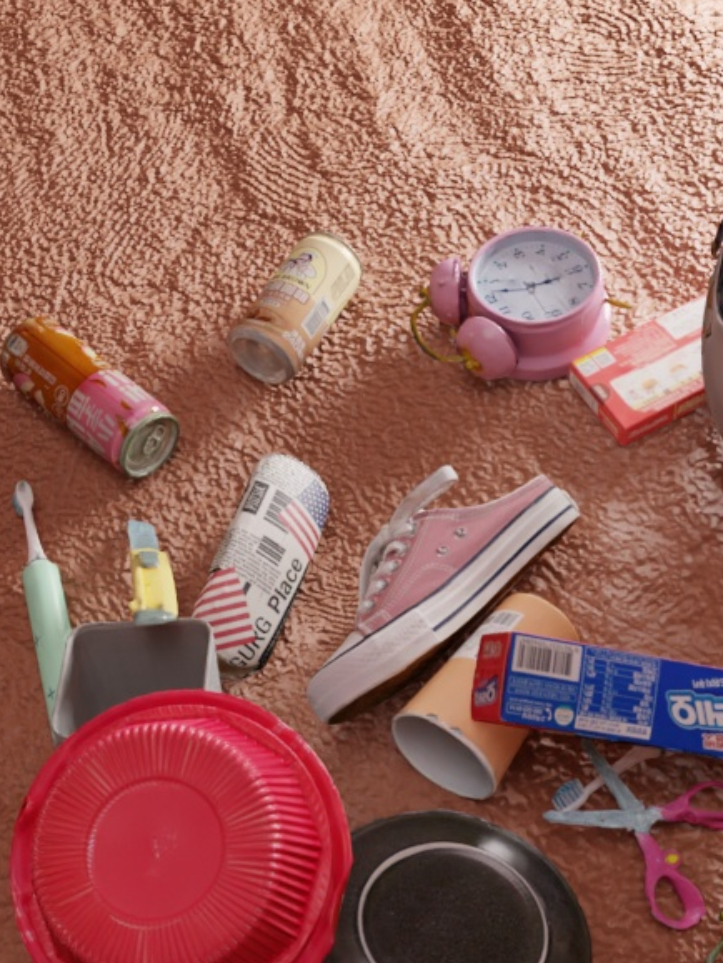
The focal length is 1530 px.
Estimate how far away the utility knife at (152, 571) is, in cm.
100.9
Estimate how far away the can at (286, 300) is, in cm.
117.1
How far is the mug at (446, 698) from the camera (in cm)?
98.4
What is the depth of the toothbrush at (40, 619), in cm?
105.9
